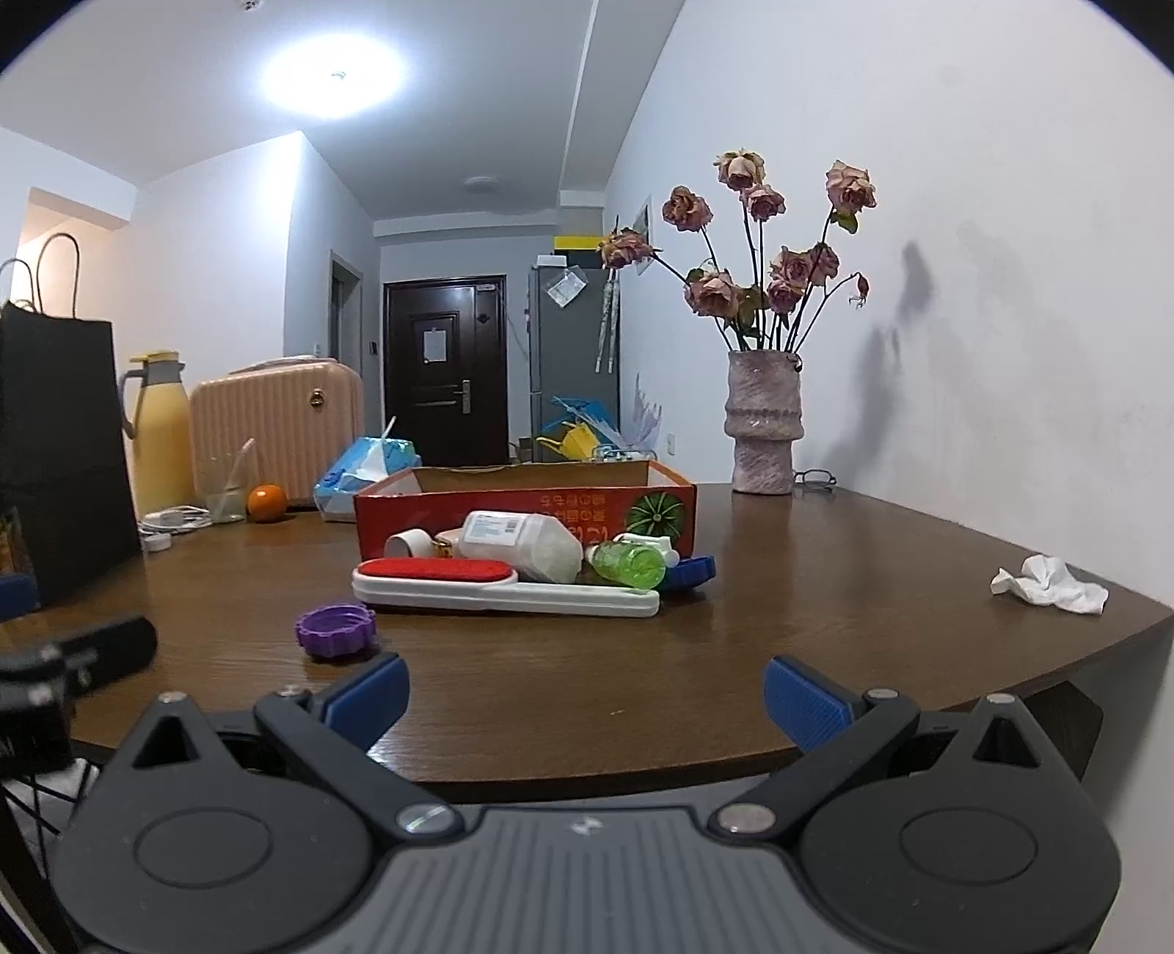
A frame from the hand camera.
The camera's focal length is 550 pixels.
(1) In image pixel coordinates, with x growing rightward, does the blue cap at x=690, y=571 have a larger x value than the purple lid?
Solution: yes
(2) If the photo were cut vertically halfway between the purple lid and the white bottle at x=529, y=544, would the white bottle at x=529, y=544 be on the right or left piece?
Solution: right
(3) Sweeping a sheet leftward across the whole view, which ends up covered last: the green bottle at x=632, y=563 or the yellow flask?
Solution: the yellow flask
(4) Suppose we store range-from-camera for the blue cap at x=690, y=571 and the yellow flask. Which gets the maximum of the two ranges, the blue cap at x=690, y=571 or the yellow flask?
Solution: the yellow flask
(5) A robot ignoring depth compares the image sizes of the yellow flask and the white bottle at x=529, y=544. Would it underestimate or overestimate the true size of the white bottle at x=529, y=544 relative to the yellow flask?
Solution: overestimate
